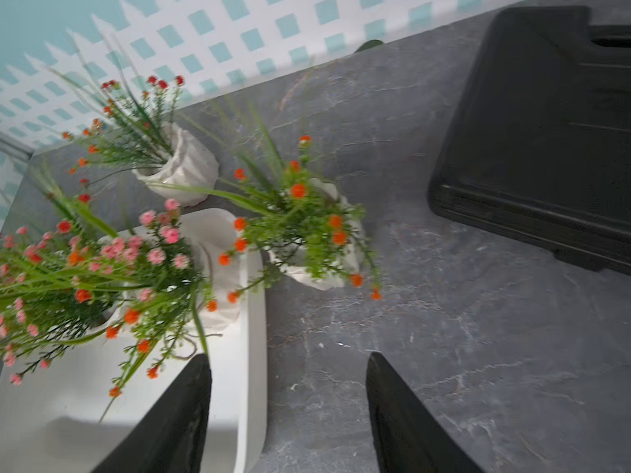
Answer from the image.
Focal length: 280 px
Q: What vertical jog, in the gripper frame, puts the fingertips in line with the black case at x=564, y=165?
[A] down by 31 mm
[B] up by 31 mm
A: B
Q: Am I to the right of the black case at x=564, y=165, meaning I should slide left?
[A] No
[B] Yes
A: A
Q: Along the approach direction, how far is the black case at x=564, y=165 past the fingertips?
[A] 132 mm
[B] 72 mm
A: A
